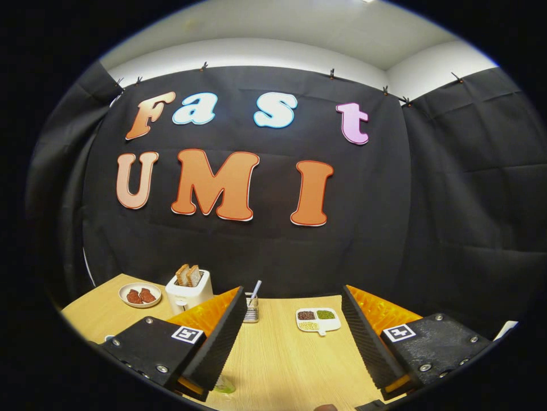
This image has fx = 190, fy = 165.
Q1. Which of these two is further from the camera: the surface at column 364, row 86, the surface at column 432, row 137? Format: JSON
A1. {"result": "surface at column 364, row 86"}

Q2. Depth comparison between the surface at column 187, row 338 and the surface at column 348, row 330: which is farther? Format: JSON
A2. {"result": "surface at column 348, row 330"}

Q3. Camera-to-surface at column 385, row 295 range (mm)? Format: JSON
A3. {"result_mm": 752}

